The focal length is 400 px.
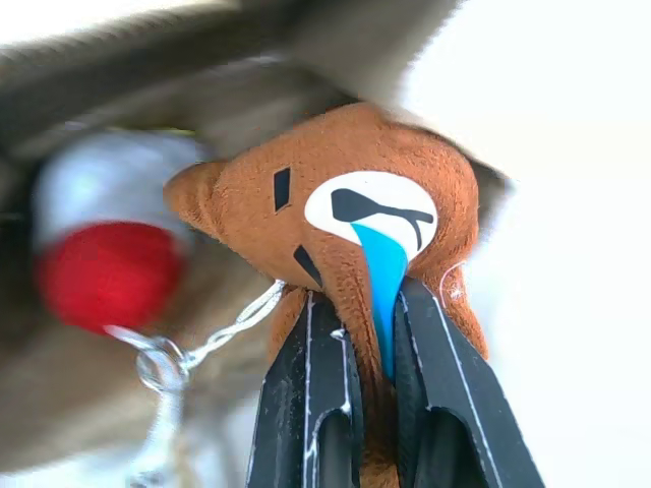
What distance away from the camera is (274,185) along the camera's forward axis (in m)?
0.094

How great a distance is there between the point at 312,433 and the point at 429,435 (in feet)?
0.058

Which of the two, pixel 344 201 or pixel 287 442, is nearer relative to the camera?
pixel 287 442

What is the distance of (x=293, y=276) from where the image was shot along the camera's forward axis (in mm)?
87

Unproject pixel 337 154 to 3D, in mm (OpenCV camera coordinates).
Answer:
(4, -21, 92)

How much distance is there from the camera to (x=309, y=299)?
7.9cm

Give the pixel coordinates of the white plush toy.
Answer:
[103, 266]

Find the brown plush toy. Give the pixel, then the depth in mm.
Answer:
(351, 239), 79 mm

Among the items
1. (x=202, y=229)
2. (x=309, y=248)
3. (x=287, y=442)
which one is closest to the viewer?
(x=287, y=442)

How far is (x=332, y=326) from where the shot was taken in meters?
0.071

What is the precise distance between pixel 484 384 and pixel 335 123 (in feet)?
0.220

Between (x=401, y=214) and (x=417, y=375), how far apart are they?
0.035 m

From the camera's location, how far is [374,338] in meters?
0.071

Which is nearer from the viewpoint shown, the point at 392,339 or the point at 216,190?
the point at 392,339

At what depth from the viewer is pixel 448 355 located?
65 mm

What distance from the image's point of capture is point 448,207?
91 millimetres

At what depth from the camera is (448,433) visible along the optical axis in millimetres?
59

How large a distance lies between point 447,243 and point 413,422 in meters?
0.043

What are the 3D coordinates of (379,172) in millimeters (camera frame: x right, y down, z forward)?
(13, -16, 88)
